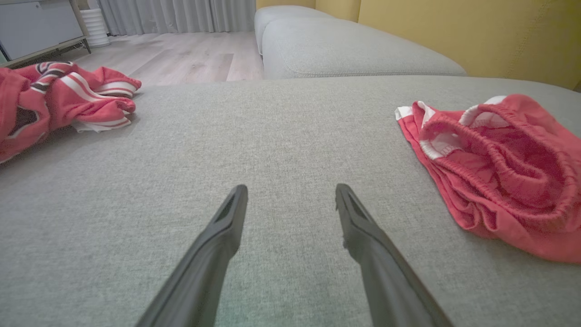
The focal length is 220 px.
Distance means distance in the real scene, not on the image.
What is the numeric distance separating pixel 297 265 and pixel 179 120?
205mm

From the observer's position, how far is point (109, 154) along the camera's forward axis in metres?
0.20

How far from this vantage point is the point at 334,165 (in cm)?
18.8

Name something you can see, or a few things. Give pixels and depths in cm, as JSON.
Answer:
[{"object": "yellow backrest", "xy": [477, 31], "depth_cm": 62.7}, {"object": "shorts", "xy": [503, 168], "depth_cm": 14.0}, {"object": "jersey", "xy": [59, 95], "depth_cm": 19.9}]

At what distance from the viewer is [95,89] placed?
266 mm

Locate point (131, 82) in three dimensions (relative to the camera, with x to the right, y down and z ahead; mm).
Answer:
(-228, -131, 311)

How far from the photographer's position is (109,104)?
0.21m

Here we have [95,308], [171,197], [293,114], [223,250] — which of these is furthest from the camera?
[293,114]

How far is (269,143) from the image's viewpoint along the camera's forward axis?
20.9 cm

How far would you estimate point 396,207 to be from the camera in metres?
0.16

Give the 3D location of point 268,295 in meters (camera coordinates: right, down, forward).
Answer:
(-0.012, 0.066, 0.119)

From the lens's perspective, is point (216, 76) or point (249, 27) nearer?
point (216, 76)

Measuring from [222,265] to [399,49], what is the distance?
0.79m

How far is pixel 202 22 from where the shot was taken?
2.98m

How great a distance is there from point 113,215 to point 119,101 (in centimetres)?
13.7

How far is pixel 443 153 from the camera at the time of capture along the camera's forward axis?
0.558ft

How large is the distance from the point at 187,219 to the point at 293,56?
24.47 inches

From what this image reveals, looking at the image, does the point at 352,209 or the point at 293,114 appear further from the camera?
the point at 293,114
